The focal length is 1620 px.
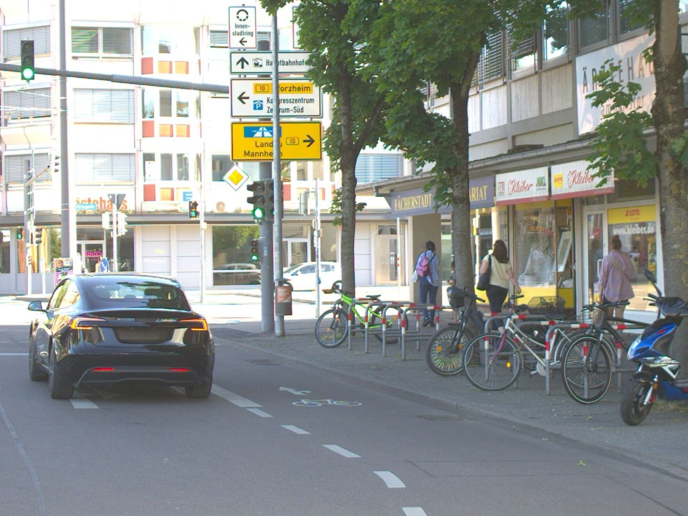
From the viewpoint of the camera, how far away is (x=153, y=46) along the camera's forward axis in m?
77.3

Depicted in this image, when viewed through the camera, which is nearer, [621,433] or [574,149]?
[621,433]

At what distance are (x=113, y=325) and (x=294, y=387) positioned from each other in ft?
12.5

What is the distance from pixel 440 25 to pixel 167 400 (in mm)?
5280

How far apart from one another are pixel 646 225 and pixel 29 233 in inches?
2050

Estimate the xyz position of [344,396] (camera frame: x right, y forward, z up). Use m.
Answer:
(0.01, 19.40, -1.64)

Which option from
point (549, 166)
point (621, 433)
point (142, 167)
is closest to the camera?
point (621, 433)

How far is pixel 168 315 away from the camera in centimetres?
1739

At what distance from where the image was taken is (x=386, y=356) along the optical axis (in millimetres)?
24890

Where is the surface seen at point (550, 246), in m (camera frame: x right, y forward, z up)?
(4.19, 32.88, 0.22)

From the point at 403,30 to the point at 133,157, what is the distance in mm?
55589

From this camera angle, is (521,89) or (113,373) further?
(521,89)

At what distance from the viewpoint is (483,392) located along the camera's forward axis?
18.8 m

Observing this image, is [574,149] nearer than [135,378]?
No

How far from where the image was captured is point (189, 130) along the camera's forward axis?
77324 millimetres

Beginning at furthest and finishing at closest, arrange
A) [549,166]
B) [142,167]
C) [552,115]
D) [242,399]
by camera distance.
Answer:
1. [142,167]
2. [552,115]
3. [549,166]
4. [242,399]

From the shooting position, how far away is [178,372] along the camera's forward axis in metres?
17.3

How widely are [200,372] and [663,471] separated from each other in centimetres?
658

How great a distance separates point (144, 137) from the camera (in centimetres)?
7705

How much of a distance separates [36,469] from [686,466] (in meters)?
4.89

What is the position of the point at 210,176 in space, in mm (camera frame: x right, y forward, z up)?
(-6481, 78519, 3925)

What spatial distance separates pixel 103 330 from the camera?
17415mm

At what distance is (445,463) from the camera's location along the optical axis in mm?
12748
